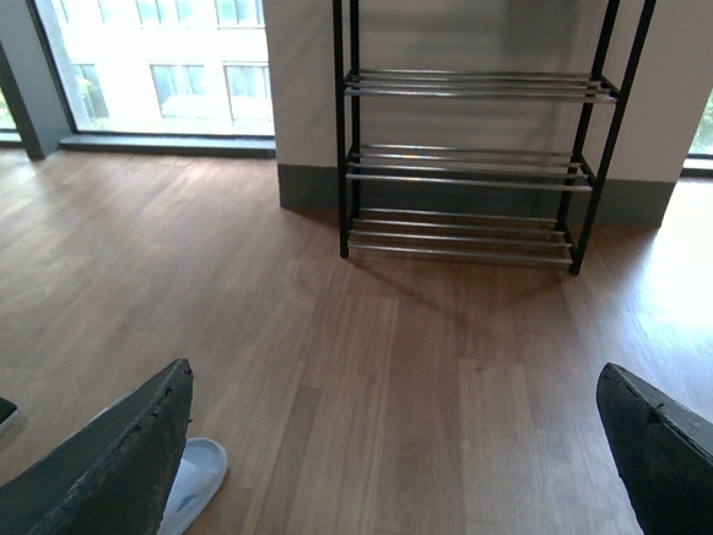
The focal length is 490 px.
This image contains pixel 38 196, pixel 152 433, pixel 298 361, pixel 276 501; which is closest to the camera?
pixel 152 433

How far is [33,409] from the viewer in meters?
0.734

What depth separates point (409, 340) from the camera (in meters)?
0.859

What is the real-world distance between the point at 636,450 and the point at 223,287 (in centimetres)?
95.9

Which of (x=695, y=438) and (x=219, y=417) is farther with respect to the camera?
(x=219, y=417)

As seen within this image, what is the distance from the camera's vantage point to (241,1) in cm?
147.0

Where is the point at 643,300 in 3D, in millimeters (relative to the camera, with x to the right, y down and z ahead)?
(562, 64, 952)

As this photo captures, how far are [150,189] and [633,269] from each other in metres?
1.258

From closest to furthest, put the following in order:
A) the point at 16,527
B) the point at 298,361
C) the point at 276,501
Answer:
the point at 16,527 → the point at 276,501 → the point at 298,361

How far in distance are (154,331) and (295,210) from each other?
1.733 ft

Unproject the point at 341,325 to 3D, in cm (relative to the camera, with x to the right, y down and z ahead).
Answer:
(-2.7, 10.6, 89.1)

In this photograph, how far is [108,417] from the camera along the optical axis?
78 mm

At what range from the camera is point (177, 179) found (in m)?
1.452

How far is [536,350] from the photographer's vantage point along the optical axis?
835mm

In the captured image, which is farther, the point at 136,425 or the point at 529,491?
the point at 529,491

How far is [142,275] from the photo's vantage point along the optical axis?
102.8 centimetres

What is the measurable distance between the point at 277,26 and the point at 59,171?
0.904m

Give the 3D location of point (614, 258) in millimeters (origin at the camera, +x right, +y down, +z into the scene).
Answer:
(577, -20, 1090)

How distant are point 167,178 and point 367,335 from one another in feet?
3.012

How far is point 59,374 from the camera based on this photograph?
0.792 meters

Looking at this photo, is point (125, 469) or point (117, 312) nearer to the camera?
point (125, 469)

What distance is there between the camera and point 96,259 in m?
1.079

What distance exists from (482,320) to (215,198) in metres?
0.818
